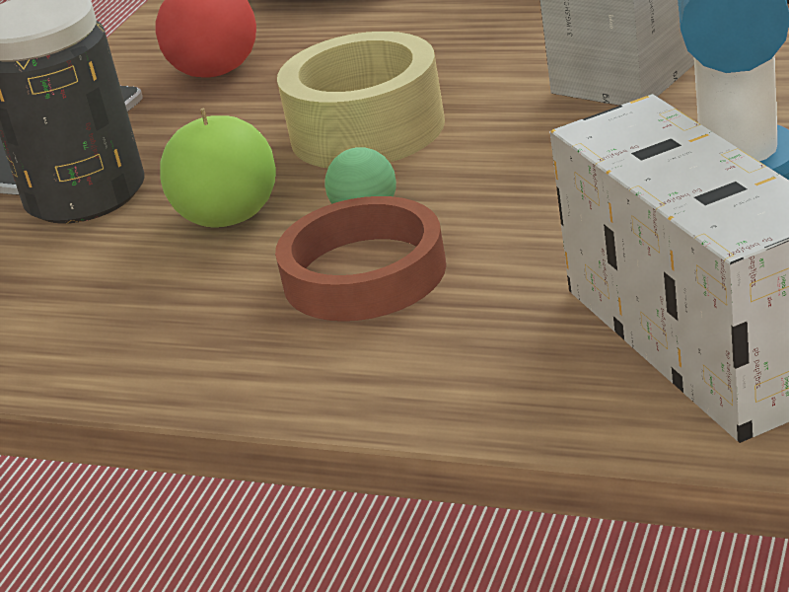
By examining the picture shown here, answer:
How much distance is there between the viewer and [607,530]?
1.789 metres

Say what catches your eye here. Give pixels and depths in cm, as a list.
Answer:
- ball (359,176): 93.5 cm

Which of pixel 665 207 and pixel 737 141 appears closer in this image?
pixel 665 207

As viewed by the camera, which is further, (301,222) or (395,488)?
(301,222)

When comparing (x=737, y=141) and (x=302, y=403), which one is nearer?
(x=302, y=403)

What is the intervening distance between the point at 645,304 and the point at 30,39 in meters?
0.412

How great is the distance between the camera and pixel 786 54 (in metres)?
1.057

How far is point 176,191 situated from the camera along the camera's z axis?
952 mm

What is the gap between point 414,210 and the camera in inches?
35.92

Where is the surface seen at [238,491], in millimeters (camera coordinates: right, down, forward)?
(-192, 240, 1954)

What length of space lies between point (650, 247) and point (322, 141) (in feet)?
1.068

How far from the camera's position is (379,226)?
3.066ft

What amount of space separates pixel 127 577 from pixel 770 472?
1262 millimetres

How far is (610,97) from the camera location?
1033 millimetres

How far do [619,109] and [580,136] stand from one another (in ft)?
0.108

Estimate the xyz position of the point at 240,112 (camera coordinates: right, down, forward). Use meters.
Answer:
(-0.108, -0.128, 1.117)

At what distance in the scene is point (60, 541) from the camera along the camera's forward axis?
6.328ft

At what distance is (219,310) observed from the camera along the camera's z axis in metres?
0.902
